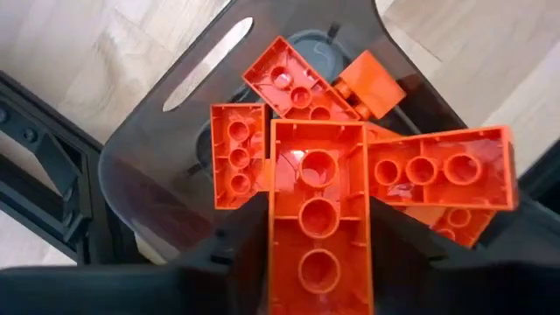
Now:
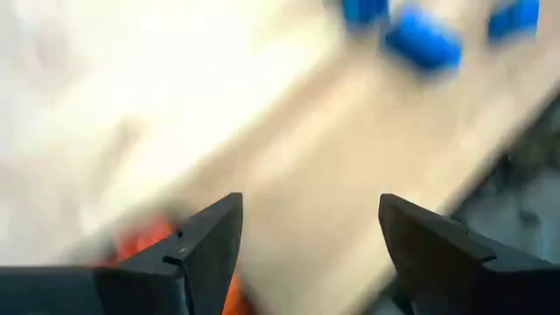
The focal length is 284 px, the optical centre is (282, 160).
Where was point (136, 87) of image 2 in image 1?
out of view
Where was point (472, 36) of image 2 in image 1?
out of view
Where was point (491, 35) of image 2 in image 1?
out of view
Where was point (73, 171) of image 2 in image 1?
[192, 23]
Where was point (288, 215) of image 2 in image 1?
[447, 31]
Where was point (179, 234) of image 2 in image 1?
on the gripper
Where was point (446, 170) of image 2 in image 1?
out of view
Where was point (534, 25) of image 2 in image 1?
out of view
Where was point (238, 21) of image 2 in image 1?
out of view
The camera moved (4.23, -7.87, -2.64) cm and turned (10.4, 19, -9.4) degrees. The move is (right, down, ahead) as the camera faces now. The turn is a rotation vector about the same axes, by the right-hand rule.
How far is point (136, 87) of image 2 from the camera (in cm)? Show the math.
Same point in image 1: out of view, so can't triangulate
Depth ≈ 20.6 cm
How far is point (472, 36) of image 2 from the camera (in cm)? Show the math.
Same point in image 1: out of view, so can't triangulate
Depth ≈ 27.4 cm
